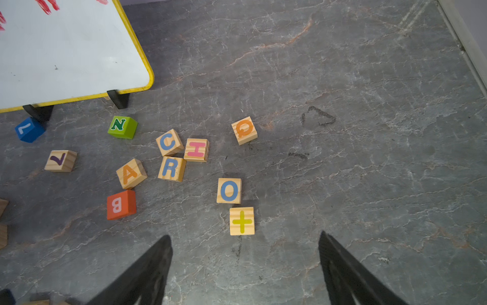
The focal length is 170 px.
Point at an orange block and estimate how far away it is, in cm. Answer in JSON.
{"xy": [120, 202], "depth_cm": 22.9}
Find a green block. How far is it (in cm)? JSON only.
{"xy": [122, 128], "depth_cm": 26.2}
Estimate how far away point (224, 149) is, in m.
0.255
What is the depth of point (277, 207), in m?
0.222
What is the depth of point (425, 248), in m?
0.193
